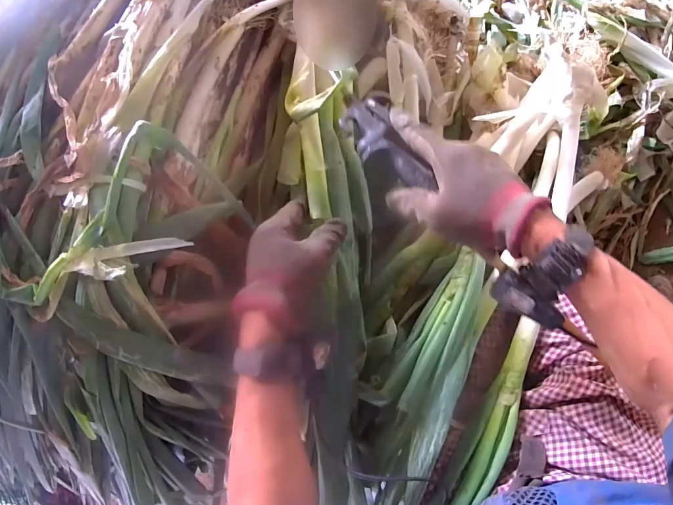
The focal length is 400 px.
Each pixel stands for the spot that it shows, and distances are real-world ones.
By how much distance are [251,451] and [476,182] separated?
282mm

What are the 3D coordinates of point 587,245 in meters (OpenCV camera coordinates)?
(0.185, -0.007, 0.256)

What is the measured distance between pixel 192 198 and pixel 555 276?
38.1 cm

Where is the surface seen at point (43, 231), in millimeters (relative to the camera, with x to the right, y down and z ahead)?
(-336, -27, 373)

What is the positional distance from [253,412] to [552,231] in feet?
0.909

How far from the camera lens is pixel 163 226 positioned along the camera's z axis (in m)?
0.433

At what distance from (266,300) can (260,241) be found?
0.204 feet

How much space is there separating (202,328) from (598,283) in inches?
16.38

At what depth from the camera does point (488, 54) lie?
48.3cm

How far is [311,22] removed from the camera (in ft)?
1.437

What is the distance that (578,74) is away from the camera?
17.48 inches

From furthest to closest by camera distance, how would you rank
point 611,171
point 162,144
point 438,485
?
point 611,171 → point 438,485 → point 162,144

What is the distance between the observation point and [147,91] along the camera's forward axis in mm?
375

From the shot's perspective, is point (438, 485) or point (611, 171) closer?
point (438, 485)

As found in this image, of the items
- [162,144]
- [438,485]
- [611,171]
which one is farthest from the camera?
[611,171]

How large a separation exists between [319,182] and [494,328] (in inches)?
10.42

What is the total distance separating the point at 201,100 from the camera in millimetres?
431

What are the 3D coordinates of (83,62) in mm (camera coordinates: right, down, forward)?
(-326, -249, 404)

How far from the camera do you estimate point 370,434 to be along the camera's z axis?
1.491ft

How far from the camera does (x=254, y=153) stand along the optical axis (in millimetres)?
519

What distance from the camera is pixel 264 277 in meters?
0.340
